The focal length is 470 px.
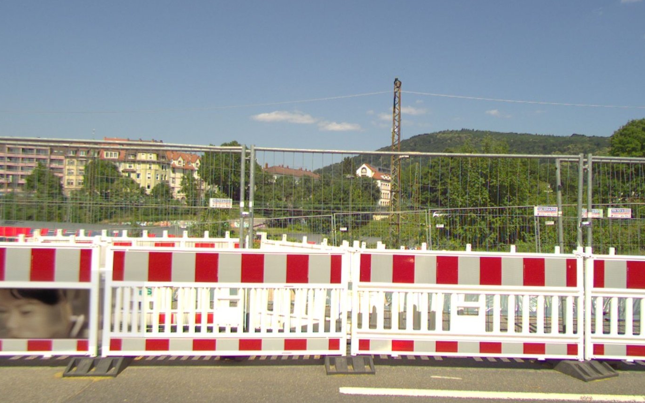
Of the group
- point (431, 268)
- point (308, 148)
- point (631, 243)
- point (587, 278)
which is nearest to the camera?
point (308, 148)

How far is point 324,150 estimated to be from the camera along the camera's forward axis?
4730 millimetres

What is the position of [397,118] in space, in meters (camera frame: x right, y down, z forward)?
(5.05, -5.41, 31.24)

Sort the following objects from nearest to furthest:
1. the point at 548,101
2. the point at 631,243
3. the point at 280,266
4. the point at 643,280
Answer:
the point at 643,280 → the point at 631,243 → the point at 280,266 → the point at 548,101

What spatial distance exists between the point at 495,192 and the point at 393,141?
1214cm

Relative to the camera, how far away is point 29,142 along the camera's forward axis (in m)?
4.75

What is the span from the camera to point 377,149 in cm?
467

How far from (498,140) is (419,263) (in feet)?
24.0

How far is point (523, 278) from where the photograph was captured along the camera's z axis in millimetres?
13832

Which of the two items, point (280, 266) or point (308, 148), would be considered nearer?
point (308, 148)

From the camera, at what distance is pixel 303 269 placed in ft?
59.3

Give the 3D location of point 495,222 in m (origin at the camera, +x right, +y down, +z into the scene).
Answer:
(7.64, 0.90, 20.45)

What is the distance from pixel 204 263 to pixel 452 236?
1247cm

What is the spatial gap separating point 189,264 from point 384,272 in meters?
12.7

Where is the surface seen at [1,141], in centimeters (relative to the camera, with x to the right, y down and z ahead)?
(-321, -58, 470)

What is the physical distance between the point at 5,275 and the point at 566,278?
1368 cm

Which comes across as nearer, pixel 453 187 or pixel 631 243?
pixel 631 243

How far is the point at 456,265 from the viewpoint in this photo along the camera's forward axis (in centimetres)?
1675

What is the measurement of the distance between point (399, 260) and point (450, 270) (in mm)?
4859

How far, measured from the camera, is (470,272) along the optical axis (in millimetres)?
14339

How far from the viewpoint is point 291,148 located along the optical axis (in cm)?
473

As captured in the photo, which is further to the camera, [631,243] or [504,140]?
[504,140]

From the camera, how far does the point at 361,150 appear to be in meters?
4.72
